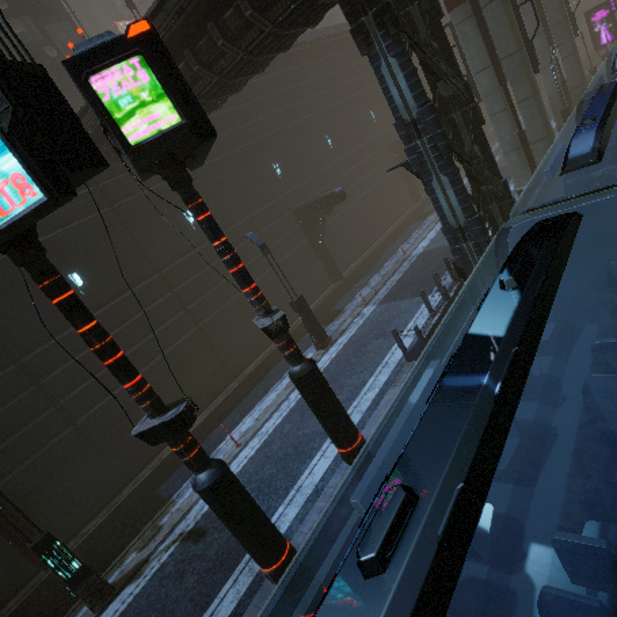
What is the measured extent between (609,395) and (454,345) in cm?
982

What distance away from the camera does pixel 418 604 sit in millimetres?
2034

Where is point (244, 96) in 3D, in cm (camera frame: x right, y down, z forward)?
(-333, -1139, 2357)

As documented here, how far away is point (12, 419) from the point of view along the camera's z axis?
596 inches

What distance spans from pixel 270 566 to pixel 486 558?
14.1ft

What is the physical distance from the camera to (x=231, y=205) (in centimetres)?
2225

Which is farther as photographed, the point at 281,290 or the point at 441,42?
the point at 281,290

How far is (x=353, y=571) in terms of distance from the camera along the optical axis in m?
2.28

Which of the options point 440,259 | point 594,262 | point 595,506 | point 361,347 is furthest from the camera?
point 440,259

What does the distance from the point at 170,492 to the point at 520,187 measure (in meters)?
18.8

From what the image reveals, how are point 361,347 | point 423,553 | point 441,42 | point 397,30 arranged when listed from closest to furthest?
point 423,553 → point 397,30 → point 441,42 → point 361,347

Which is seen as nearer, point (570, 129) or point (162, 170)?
point (162, 170)

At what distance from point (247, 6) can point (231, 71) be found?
2.54 m

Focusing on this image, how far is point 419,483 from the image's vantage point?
2.53 m

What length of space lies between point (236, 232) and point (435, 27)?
523 inches

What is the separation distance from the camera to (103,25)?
68.9 meters

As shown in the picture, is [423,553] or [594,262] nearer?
[423,553]

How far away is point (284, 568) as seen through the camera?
22.7 feet

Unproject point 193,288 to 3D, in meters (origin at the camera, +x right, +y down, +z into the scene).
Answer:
(-5.08, -0.93, 20.01)

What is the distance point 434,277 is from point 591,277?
9633 millimetres

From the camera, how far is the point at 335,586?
2263 mm

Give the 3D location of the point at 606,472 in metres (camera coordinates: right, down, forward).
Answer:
(2.60, 1.43, 3.58)

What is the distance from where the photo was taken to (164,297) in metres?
19.1
